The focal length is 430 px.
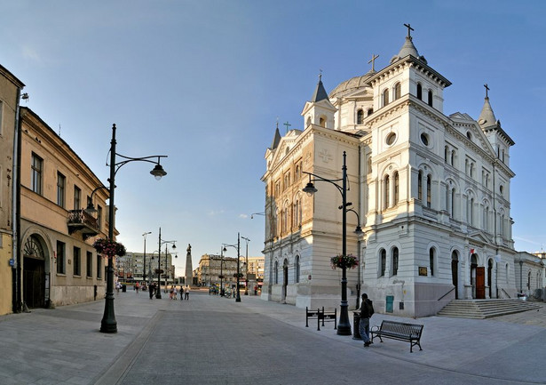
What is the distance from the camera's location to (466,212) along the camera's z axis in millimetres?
34844

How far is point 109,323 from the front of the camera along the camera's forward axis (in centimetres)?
1522

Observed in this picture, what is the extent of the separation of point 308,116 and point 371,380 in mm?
32199

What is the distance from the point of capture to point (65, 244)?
1062 inches

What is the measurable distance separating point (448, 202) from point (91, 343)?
27630mm

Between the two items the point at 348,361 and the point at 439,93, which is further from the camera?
the point at 439,93

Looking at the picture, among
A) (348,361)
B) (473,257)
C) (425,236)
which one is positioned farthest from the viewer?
(473,257)

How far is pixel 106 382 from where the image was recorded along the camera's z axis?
858cm

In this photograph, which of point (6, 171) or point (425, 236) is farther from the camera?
point (425, 236)

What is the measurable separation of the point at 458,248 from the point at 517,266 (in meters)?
20.0

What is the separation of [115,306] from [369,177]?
22506 millimetres

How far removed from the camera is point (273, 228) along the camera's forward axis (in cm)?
4838

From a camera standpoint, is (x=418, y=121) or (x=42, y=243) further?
(x=418, y=121)

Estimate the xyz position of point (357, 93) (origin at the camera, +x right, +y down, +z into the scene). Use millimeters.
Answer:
(8759, -10234, 44438)

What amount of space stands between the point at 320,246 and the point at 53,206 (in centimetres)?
2010

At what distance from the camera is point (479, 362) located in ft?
40.7

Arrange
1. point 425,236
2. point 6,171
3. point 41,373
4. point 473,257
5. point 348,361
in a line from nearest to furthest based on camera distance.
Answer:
1. point 41,373
2. point 348,361
3. point 6,171
4. point 425,236
5. point 473,257

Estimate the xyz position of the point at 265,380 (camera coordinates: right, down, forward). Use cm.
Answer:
(-16, 411, 940)

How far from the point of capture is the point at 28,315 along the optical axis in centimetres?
1888

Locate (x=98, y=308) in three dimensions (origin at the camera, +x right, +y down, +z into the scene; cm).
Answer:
(-1044, 698, 2567)

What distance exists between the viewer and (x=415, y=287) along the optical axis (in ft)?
88.1

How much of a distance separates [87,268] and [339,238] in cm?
2048

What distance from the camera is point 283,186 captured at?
45.5 meters
